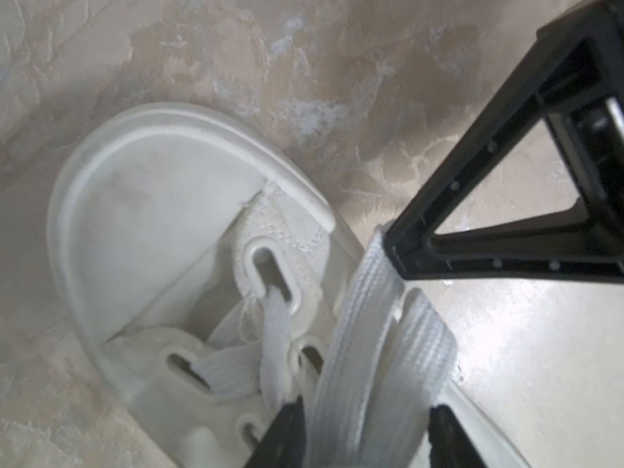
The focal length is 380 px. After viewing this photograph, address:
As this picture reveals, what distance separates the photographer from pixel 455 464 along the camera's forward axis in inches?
2.77

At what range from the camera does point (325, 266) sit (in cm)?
12.4

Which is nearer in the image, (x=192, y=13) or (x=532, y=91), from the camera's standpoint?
(x=532, y=91)

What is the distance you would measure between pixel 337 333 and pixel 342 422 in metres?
0.020

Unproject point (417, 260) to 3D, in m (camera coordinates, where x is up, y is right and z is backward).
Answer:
(-0.008, 0.034, -0.117)

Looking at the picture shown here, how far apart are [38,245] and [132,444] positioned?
0.085m

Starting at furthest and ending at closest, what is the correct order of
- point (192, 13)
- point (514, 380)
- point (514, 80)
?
point (514, 380) → point (192, 13) → point (514, 80)

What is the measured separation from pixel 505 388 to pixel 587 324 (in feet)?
0.183

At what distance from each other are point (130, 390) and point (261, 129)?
0.101m

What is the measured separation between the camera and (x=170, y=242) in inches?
4.68

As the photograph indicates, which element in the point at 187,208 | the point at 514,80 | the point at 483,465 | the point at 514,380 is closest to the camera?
the point at 483,465

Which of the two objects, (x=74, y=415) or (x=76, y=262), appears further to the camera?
(x=74, y=415)

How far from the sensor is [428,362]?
0.093 meters

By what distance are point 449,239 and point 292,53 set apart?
0.104m

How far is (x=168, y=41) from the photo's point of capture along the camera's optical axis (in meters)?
0.162

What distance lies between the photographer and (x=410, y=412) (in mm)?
90

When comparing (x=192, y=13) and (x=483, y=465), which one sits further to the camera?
(x=192, y=13)

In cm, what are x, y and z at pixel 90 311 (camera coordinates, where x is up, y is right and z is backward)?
(-2.1, -6.4, -12.3)

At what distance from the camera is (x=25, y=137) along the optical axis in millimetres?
163

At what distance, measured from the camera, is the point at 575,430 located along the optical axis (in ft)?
0.617

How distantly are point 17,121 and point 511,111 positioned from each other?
0.180 meters

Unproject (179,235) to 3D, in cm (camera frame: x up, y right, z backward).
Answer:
(0.0, -3.8, -11.9)

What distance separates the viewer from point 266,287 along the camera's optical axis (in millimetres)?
117
